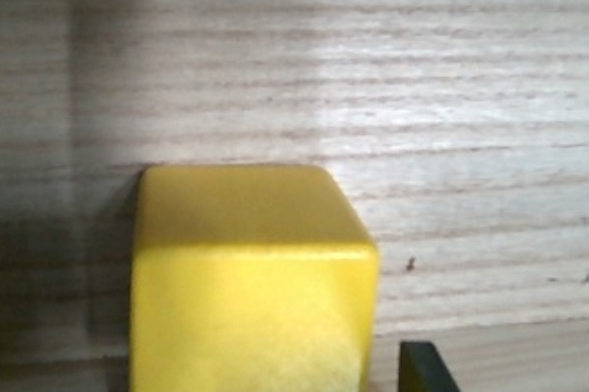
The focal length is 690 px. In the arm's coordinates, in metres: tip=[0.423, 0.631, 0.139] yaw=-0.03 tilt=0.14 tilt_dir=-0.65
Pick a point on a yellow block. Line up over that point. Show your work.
Yellow block: at (248, 310)
Where the gripper would land: (202, 357)
Gap right in the image ≈ 0.007 m
Gap up in the image ≈ 0.025 m
Image right, in the arm's axes = (cos(yaw), sin(yaw)) = (cos(-0.03), sin(-0.03)) = (1.000, -0.030)
Image up, in the arm's axes = (-sin(yaw), cos(yaw)) = (0.030, 1.000)
Move = gap right * image right + gap up * image up = 0.007 * (1.000, -0.030) + 0.025 * (0.030, 1.000) = (0.008, 0.025) m
Goal = tip + move = (0.423, 0.631) + (0.008, 0.025) = (0.431, 0.656) m
Distance to move = sqrt(0.008^2 + 0.025^2) = 0.026 m
Lined up already (within 0.02 m)? 0.026 >= 0.02, so no
